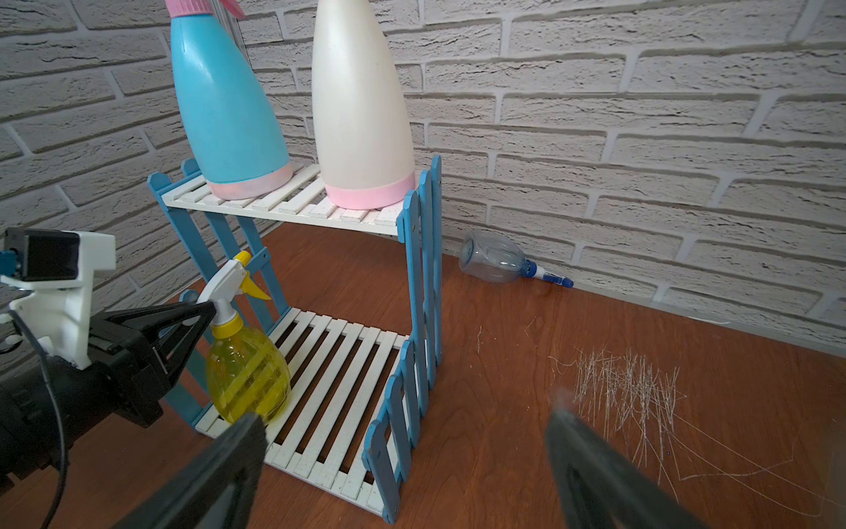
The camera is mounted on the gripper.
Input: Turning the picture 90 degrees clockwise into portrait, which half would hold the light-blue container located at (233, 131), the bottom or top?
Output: Top
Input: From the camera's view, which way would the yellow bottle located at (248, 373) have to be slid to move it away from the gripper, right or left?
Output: Left
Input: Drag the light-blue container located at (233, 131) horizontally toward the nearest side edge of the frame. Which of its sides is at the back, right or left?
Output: Right
